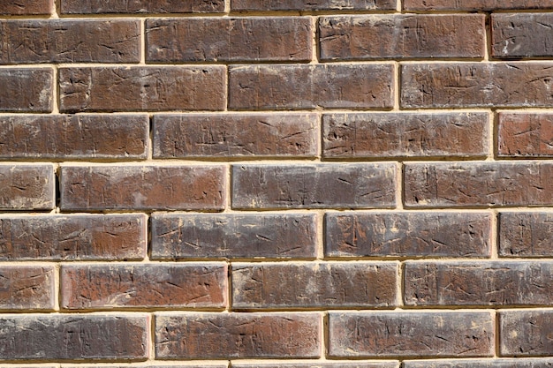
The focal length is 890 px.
- What would the brick @ (233, 236) measure tip to tip?
- 0.24m
- Let me check the distance from the brick @ (233, 236) to the weathered brick @ (142, 88).
- 0.26m
- The brick @ (233, 236) is how far from the camera?
- 1.31m
- What is the true length of the weathered brick @ (142, 88), not its size in pixels?
- 0.25m
